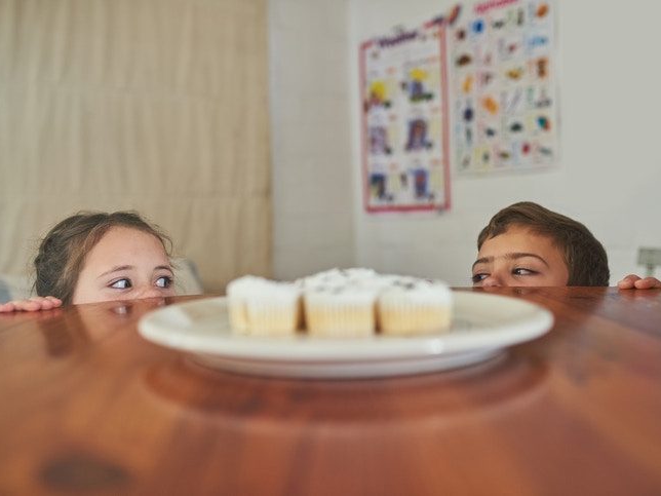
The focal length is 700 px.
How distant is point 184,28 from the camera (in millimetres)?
2584

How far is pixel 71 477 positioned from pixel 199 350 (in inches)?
5.3

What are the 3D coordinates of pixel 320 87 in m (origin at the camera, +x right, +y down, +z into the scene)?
(-0.04, -0.69, 3.01)

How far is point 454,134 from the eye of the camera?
266 centimetres

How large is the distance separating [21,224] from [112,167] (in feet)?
1.20

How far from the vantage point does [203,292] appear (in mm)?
2492

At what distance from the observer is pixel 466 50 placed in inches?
102

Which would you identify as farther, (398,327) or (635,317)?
(635,317)

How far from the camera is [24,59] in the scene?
7.19 feet

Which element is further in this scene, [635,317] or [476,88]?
[476,88]

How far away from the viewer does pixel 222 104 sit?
2.69 metres

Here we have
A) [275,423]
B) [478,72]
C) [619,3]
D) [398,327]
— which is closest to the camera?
[275,423]

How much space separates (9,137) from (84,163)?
245 millimetres

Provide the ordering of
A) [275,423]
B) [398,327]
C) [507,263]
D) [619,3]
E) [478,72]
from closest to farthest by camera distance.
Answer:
[275,423], [398,327], [507,263], [619,3], [478,72]

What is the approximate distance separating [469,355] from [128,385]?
224 mm

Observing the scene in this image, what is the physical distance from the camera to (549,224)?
1.45m

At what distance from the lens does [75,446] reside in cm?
35

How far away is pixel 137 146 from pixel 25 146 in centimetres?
38

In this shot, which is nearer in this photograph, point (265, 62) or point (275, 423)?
point (275, 423)

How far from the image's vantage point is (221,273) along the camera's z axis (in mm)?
2689

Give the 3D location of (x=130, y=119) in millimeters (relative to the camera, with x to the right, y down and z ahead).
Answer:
(-694, -446, 2452)

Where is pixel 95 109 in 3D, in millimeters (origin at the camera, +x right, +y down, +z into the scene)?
(-784, -464, 2362)

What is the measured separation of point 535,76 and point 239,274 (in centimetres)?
130
